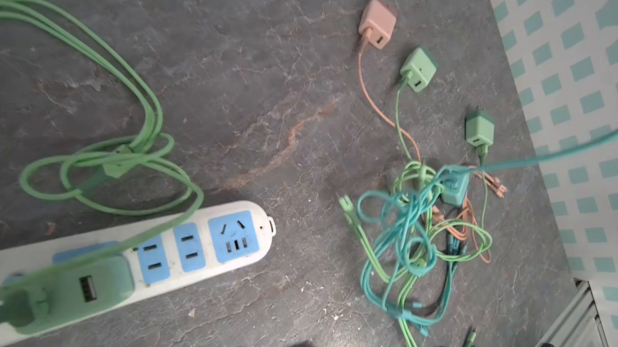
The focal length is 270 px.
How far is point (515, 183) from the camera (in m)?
0.492
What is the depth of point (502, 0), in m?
0.563
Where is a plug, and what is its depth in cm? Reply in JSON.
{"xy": [380, 14], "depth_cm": 34.0}
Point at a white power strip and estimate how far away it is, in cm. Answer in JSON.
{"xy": [34, 259], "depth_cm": 16.2}
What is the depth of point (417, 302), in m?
0.338
